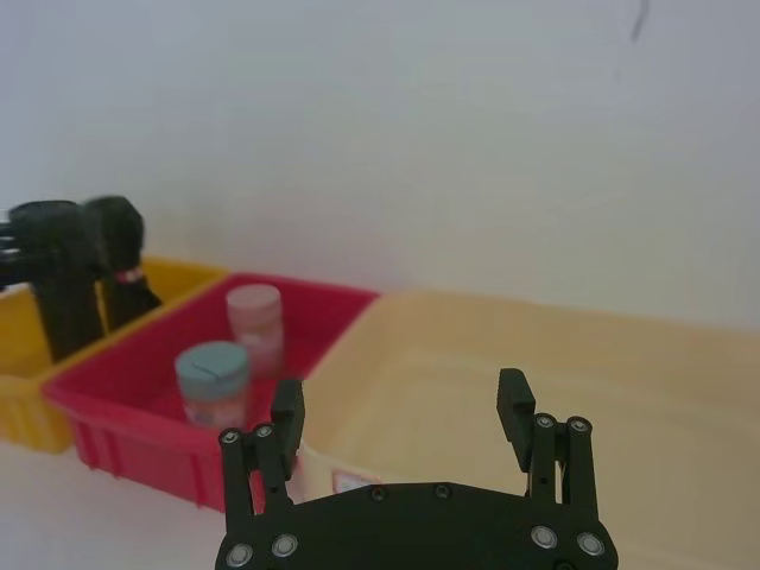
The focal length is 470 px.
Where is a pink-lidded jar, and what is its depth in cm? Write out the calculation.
Pixel: (254, 305)
Edges: (252, 285), (262, 376)
Apparent size = √((262 − 252)² + (376 − 285)²) = 92 px
Physical size ≈ 8.7 cm
Distance = focal length × physical size ÷ apparent size = 470 × 8.7 ÷ 92 = 44.4 cm
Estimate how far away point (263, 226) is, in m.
0.507
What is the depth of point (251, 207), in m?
0.504
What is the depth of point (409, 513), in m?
0.108
